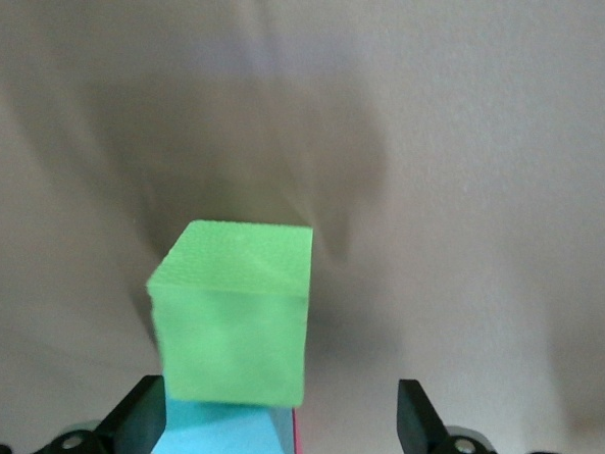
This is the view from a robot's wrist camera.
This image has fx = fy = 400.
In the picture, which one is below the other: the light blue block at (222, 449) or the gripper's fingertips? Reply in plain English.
The light blue block at (222, 449) appears below the gripper's fingertips in the picture.

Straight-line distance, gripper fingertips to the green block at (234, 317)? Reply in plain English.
From the end effector fingertips to the green block at (234, 317) it is 4.3 centimeters.

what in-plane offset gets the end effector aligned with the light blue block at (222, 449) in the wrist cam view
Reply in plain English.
To point right at the light blue block at (222, 449), I need to shift 3.0 centimeters to the left and 3.6 centimeters down.

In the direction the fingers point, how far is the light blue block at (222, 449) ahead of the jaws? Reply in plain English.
Moving straight along its axis, the tool tip reaches the level of the light blue block at (222, 449) after 2.1 centimeters.

